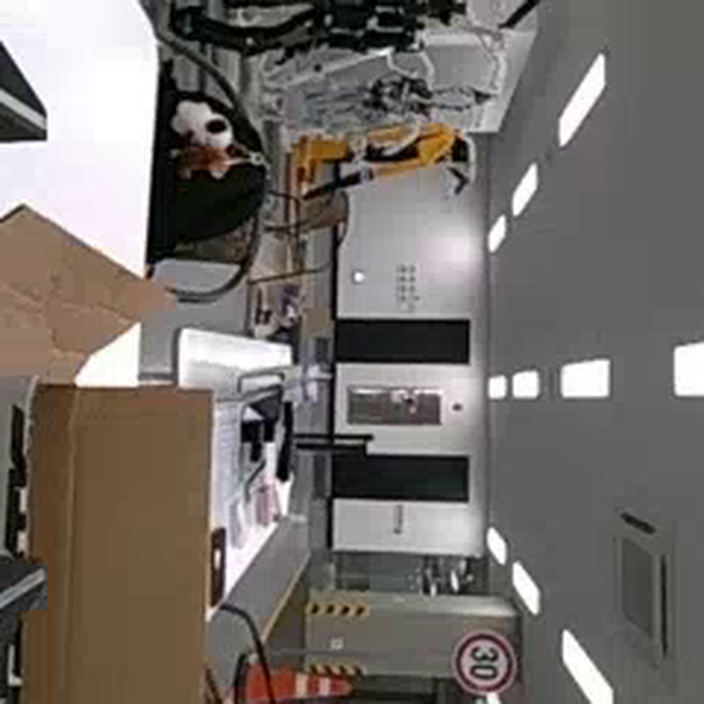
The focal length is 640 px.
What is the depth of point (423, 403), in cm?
908.0
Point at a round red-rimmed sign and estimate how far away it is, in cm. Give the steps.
Location: (485, 658)
Opposite edges: (456, 662), (514, 662)
Size in the image = 514 - 456 = 58 px
Physical size ~ 42.5 cm
Distance from the camera = focal length * physical size / size in the image = 640 * 42.5 / 58 = 469.0 cm
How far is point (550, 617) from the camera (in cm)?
614.7
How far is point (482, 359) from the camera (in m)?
9.008
